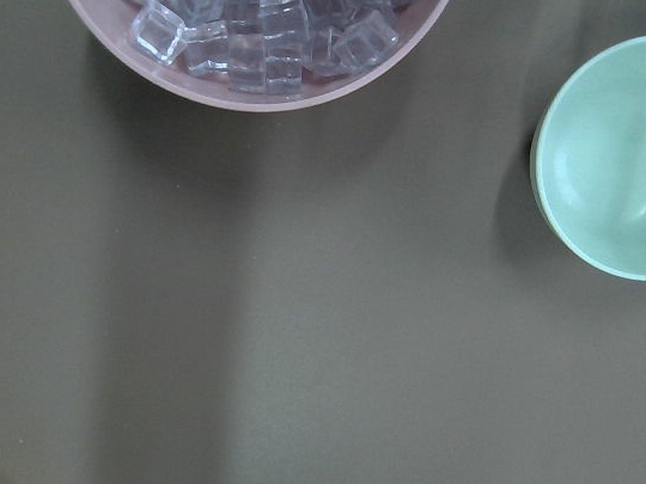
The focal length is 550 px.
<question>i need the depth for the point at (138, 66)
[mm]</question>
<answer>260 millimetres</answer>
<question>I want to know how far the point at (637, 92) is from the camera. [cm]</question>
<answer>33.5 centimetres</answer>
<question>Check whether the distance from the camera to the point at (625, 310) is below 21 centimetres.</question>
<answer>Nope</answer>
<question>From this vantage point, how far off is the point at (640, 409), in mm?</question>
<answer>373 millimetres</answer>
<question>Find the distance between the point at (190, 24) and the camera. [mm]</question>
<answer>288 millimetres</answer>
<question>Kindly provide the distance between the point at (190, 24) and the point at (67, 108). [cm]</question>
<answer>11.5 centimetres</answer>
